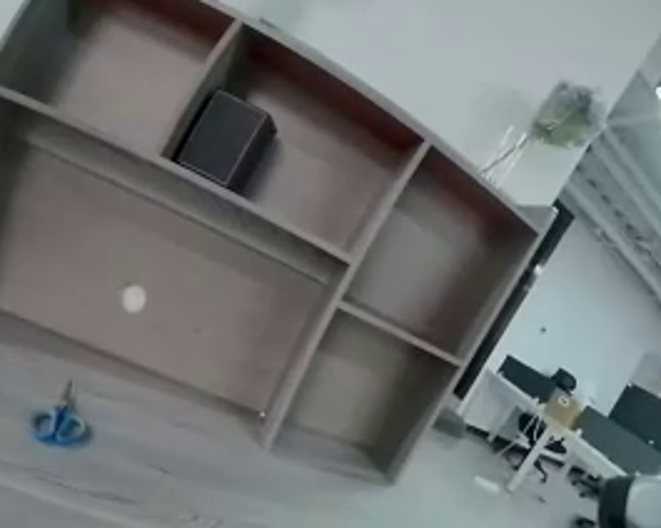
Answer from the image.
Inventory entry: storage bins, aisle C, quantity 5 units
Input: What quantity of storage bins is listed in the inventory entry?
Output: 5 units
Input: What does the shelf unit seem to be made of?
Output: It seems to be made of wood or a wood-effect board.
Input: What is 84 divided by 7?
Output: 12
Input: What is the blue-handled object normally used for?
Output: It is a pair of scissors, normally used for cutting things such as paper.
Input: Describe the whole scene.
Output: A tilted view shows a wooden shelf unit with several open compartments, one of them holding a dark box, and a blue-handled tool lying on the surface in front. A plant stands on top of the unit. In the background there is an office area with white-legged desks, chairs and a cardboard-coloured box.
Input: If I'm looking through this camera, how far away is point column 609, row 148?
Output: About 233.3 cm.
